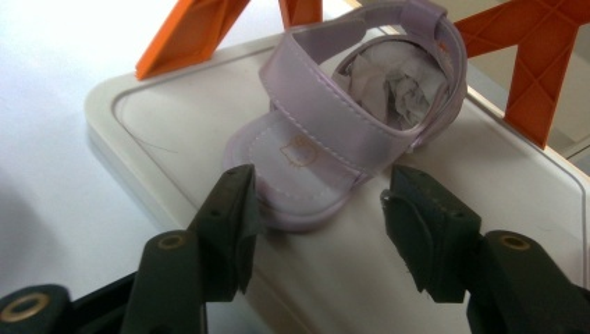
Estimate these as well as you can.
In this picture, how far from the camera is the shelf sandal @ (348, 132)?
Answer:
Around 89 millimeters.
Does the gap between the lens and the spot at pixel (228, 183) exceed 34 millimeters? Write 1 for yes and 0 for no.
Answer:
1
What is the Euclidean distance between the spot at pixel (134, 43) and the shelf sandal @ (348, 132)?
Answer:
Around 146 millimeters.
Depth reading at the spot at pixel (459, 249)?
Answer:
Around 71 millimeters.
Out of the spot at pixel (146, 88) and the spot at pixel (550, 276), which one is the farther away?
Answer:
The spot at pixel (146, 88).
farther from camera: the spot at pixel (134, 43) than the spot at pixel (452, 67)? Write 1 for yes and 0 for no.
Answer:
1
